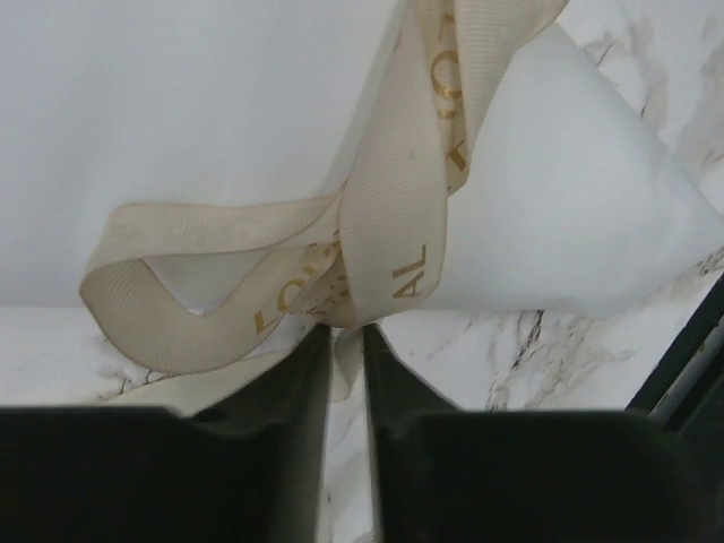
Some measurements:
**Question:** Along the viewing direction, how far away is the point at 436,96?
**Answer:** approx. 3.7 in

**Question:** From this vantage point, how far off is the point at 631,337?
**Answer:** approx. 7.8 in

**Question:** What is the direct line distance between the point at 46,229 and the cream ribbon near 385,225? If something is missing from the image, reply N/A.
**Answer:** approx. 3.0 in

